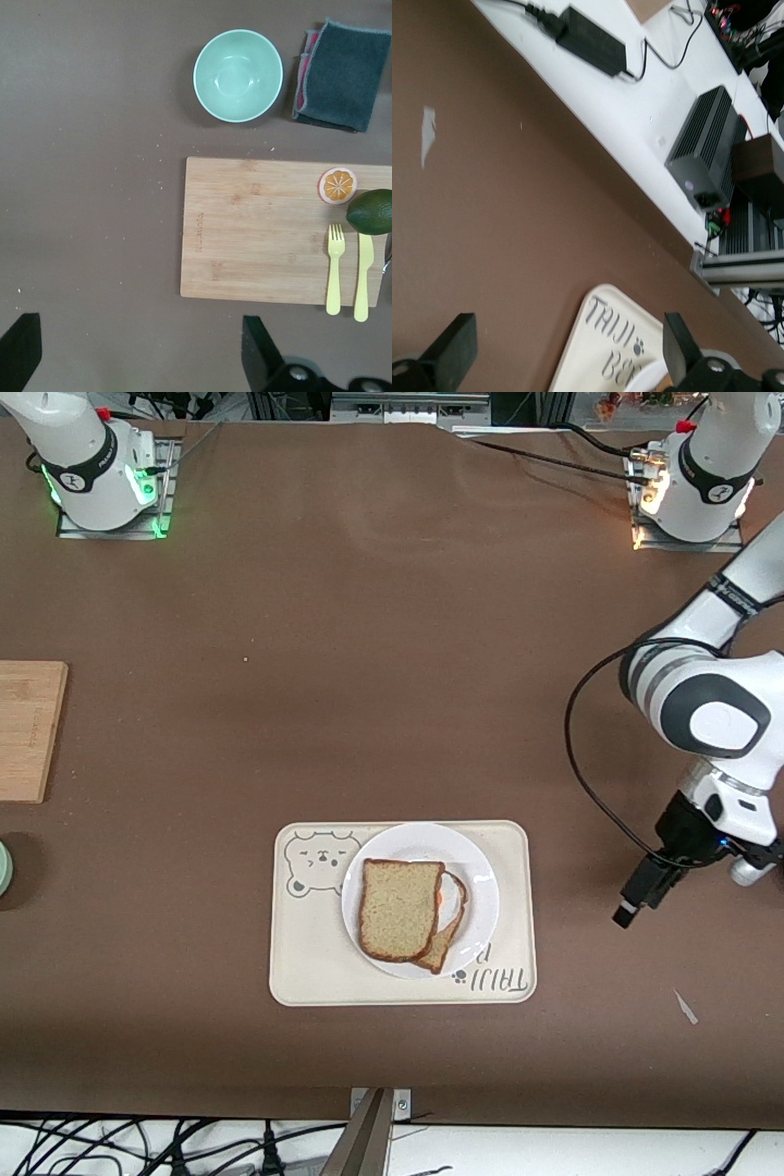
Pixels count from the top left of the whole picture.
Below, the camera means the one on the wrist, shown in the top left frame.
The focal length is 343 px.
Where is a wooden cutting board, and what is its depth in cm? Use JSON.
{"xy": [263, 236], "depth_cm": 54.6}
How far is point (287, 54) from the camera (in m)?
0.496
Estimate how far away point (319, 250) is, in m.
0.545
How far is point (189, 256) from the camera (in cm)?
56.3
